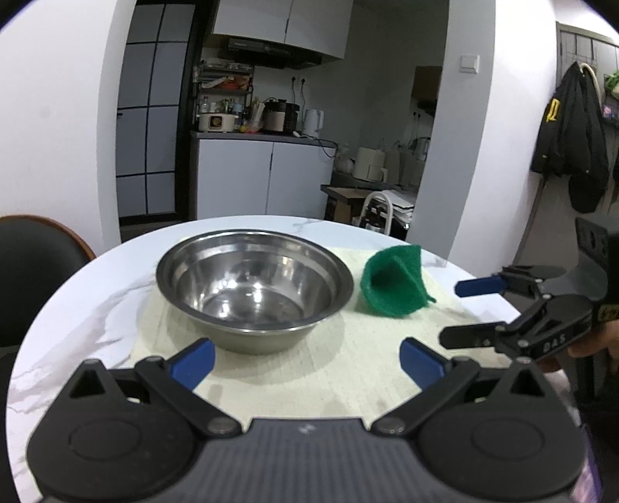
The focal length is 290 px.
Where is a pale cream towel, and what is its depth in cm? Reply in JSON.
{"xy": [328, 372], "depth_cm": 20.7}
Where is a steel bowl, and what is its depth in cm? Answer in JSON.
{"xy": [253, 287], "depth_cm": 27.2}
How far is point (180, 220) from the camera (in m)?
2.253
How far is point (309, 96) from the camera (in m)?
2.114
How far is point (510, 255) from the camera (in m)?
1.460
